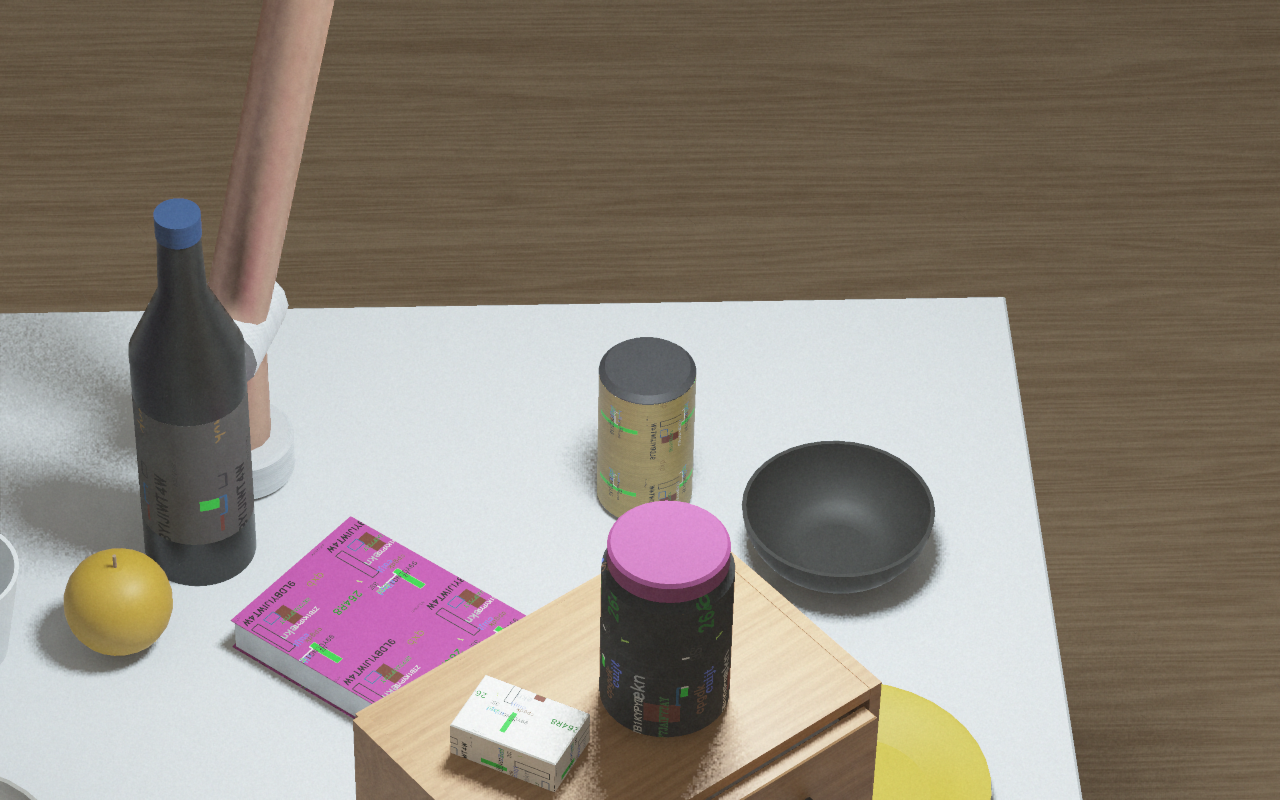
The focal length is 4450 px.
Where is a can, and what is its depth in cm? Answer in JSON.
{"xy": [645, 424], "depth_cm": 298.7}
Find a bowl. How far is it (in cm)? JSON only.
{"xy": [838, 515], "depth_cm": 306.1}
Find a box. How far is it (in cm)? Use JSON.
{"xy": [520, 733], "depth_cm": 251.3}
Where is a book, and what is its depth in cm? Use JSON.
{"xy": [364, 618], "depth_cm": 295.3}
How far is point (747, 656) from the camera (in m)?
2.593
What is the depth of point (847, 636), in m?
2.985
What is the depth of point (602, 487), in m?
3.053
